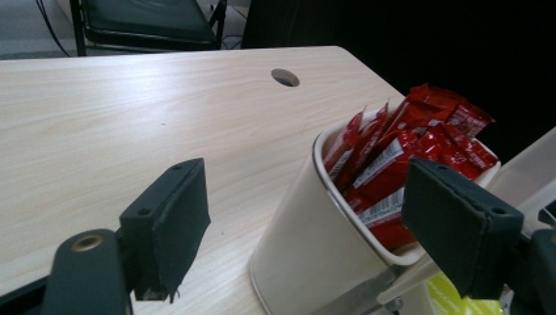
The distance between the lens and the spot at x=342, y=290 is 14.0 cm.
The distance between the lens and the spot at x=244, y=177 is 29.4 cm.
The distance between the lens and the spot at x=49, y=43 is 109.1 cm.
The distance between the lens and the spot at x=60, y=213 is 21.1 cm.
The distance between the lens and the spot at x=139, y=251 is 6.4 cm.
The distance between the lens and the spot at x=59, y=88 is 28.7 cm.
